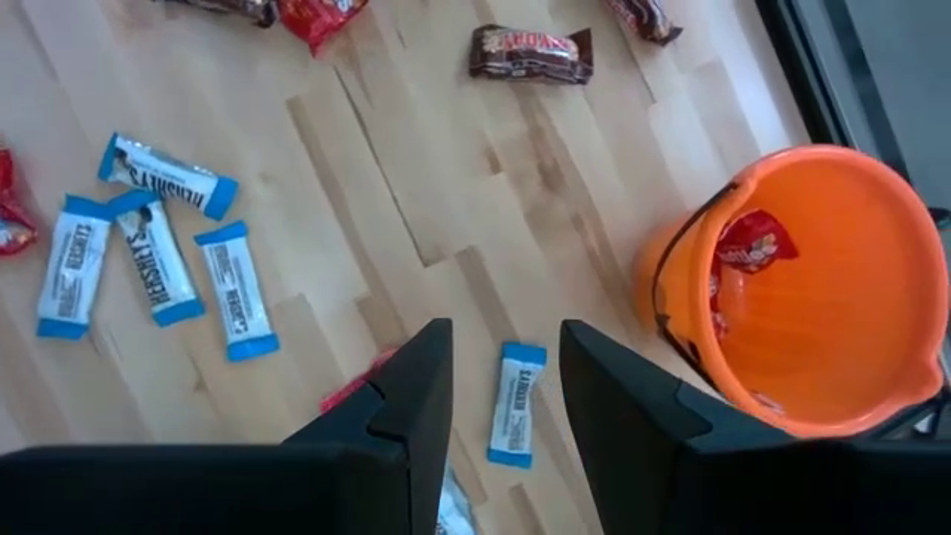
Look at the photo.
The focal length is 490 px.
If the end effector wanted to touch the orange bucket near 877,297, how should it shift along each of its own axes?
right: 0.253m / down: 0.075m / forward: 0.190m
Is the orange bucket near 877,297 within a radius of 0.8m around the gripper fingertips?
yes
